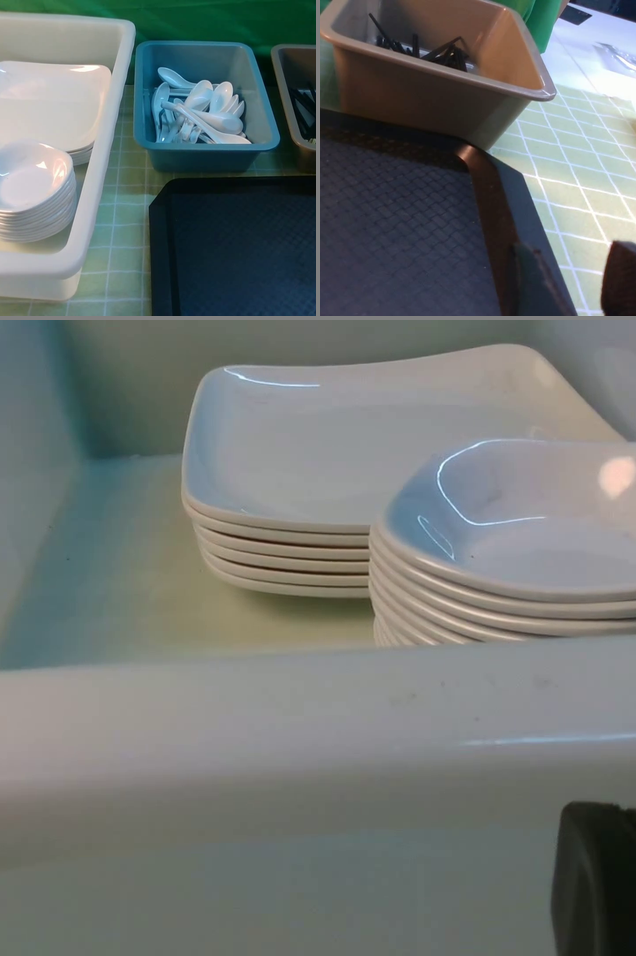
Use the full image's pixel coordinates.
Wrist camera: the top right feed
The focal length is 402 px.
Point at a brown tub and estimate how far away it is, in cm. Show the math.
Location: (423, 93)
Edge pixels: (337, 74), (548, 74)
Span in pixels = 548 - 337 = 211 px
Real span ≈ 20.5 cm
Depth = focal length * real span / span in pixels = 402 * 20.5 / 211 = 39.1 cm
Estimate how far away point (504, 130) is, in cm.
40.7
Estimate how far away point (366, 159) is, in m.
0.360
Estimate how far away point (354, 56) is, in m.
0.356
